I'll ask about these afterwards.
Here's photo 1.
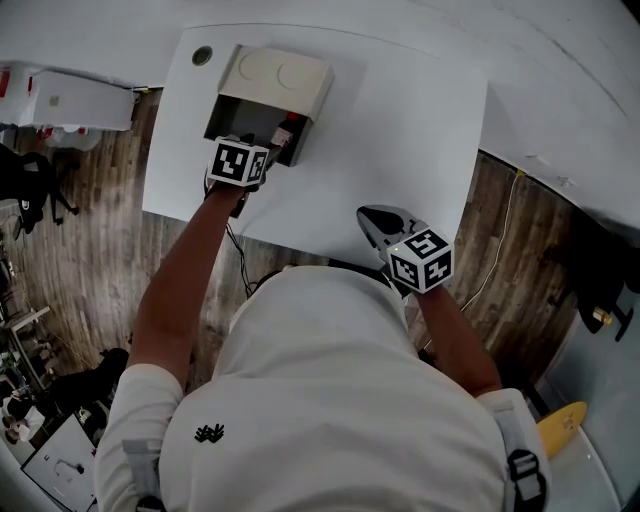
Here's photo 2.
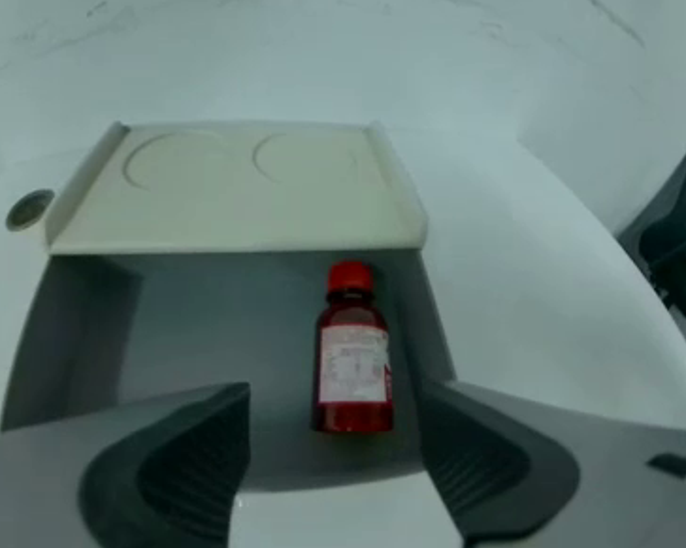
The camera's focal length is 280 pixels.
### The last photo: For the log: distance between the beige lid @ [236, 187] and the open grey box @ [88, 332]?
13.5 cm.

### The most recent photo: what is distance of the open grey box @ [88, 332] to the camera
14.2 cm.

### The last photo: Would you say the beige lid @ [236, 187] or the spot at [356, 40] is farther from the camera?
The spot at [356, 40].

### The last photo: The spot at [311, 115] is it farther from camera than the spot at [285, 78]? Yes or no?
Yes.

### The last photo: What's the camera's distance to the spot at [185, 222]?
14.5 cm.

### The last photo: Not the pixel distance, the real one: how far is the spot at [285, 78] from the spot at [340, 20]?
9.5 cm.

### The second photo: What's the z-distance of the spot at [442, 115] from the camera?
39.9 cm.

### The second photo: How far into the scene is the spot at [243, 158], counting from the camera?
18.3 cm.

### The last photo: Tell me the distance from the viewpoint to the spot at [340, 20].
25.1 cm.

